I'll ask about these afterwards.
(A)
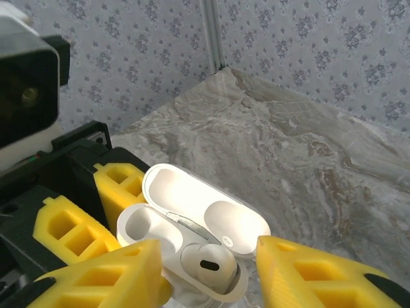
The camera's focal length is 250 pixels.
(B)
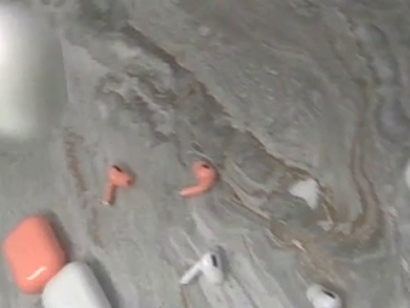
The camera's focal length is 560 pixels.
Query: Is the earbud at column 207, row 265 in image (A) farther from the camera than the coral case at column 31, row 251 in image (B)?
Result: No
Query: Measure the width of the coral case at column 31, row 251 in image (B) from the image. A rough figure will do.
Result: Around 5cm
